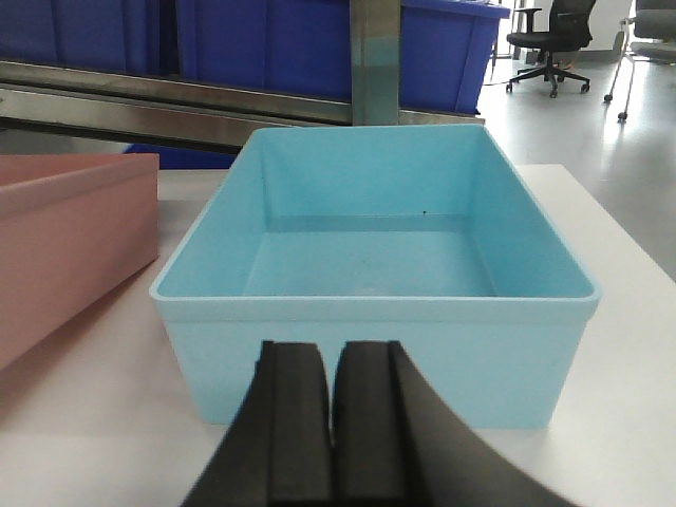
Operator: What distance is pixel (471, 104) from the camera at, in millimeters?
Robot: 793 mm
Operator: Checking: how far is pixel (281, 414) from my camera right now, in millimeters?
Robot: 92 mm
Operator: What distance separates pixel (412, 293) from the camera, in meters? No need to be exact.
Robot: 0.46 m
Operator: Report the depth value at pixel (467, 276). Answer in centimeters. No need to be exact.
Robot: 48 cm
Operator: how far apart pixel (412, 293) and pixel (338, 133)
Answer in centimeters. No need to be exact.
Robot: 19 cm
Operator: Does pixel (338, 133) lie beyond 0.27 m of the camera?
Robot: yep
